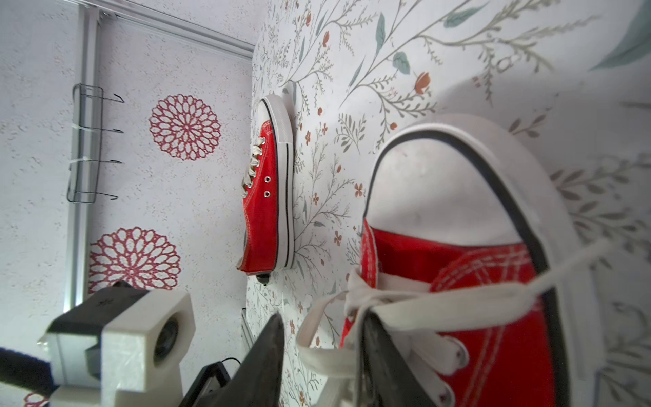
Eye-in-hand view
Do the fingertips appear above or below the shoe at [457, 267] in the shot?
Below.
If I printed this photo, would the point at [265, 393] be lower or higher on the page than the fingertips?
Lower.
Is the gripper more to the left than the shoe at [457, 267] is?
Yes.
